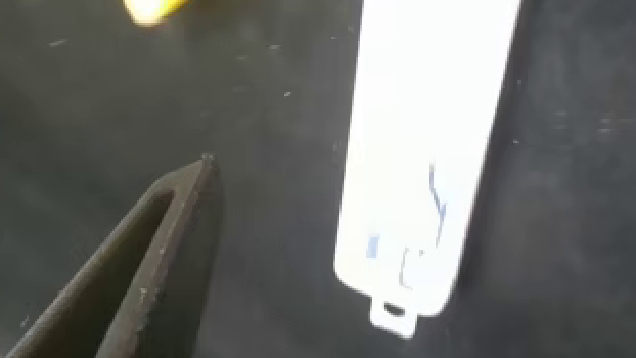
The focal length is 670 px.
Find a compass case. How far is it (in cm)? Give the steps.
Location: (438, 70)
Opposite edges: (355, 76), (500, 93)
Span in the image = √((500 − 355)² + (93 − 76)²) = 146 px
True span ≈ 3.9 cm
Depth = focal length × true span ÷ span in the image = 670 × 3.9 ÷ 146 = 17.9 cm
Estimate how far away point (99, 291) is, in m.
0.097
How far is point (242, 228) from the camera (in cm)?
22.9
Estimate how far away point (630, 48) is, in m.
0.151
